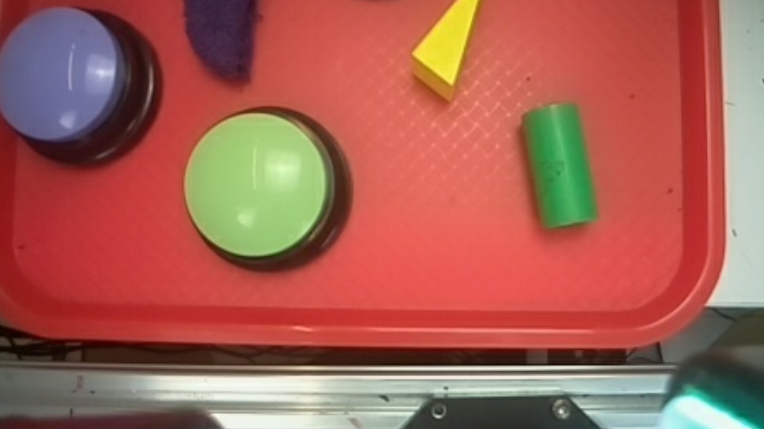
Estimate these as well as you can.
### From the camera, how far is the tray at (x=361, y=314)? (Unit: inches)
11.9 inches.

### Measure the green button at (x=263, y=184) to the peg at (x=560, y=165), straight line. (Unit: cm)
14.5 centimeters.

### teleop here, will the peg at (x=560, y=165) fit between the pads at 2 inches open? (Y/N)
Y.

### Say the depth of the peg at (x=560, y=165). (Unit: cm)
28.3 centimeters.

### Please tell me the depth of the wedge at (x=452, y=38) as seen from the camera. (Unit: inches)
11.0 inches.

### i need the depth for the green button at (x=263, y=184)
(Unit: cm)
27.0 centimeters.

